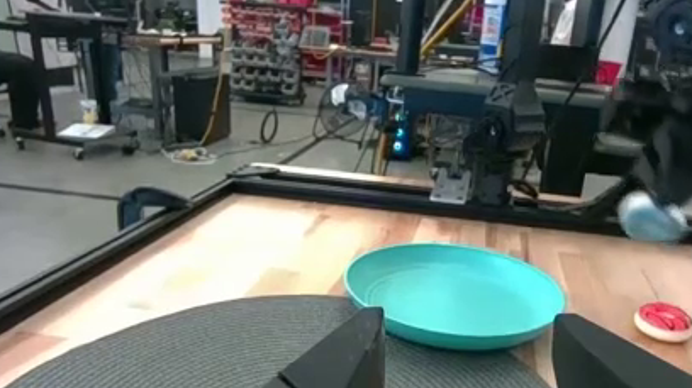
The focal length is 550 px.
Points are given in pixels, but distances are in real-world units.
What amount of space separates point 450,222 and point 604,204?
0.21 meters

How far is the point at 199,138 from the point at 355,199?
10.825 ft

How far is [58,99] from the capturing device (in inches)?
164.52

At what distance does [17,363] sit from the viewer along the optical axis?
41.0 cm

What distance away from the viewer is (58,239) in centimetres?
252.9

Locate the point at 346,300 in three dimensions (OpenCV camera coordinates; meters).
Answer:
(0.002, 0.093, 0.477)

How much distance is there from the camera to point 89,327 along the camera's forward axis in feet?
1.49

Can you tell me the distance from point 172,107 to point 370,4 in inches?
65.20

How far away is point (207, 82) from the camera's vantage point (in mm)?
3817

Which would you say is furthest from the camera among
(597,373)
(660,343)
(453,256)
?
(453,256)

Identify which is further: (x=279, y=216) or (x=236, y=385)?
(x=279, y=216)

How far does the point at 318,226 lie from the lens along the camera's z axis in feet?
2.17

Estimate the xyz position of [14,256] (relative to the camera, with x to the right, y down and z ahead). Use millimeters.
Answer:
(-1307, 258, 2378)

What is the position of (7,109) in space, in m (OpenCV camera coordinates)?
(-2.229, -0.552, 4.069)

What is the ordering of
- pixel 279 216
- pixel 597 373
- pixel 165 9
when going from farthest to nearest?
1. pixel 165 9
2. pixel 279 216
3. pixel 597 373

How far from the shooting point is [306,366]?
7.8 cm

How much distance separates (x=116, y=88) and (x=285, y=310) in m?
3.83

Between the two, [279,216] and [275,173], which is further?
[275,173]

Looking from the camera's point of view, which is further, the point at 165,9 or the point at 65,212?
the point at 165,9

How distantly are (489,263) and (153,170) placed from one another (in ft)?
10.09

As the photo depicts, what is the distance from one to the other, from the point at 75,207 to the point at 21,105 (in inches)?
56.49

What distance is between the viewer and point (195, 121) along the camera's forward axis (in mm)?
3840

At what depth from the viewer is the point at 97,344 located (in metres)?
0.42
